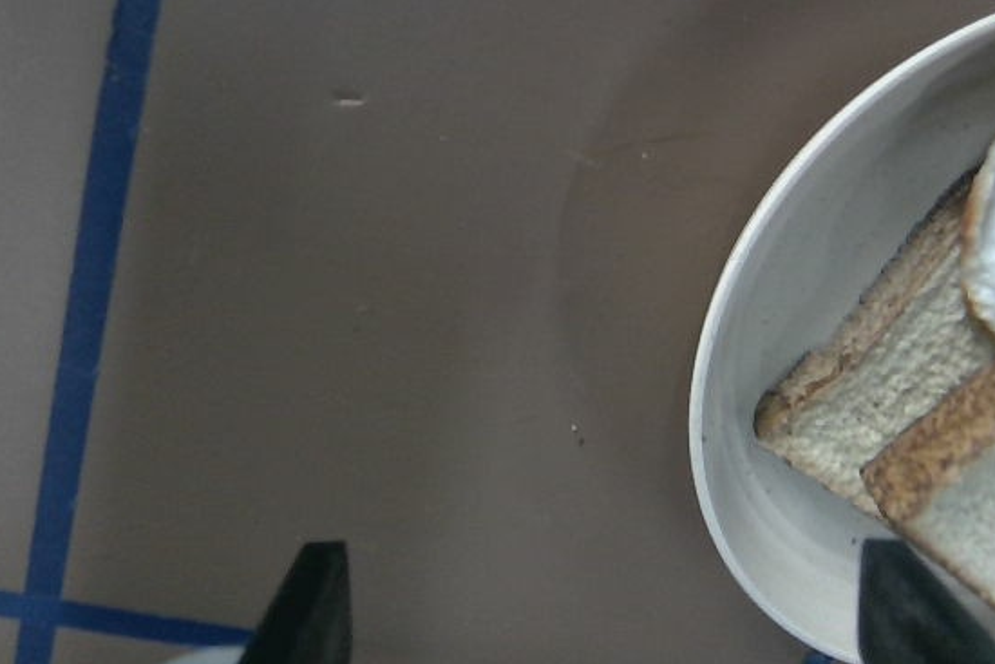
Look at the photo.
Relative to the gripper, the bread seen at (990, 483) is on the right.
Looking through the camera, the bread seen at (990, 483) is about 0.208 meters away.
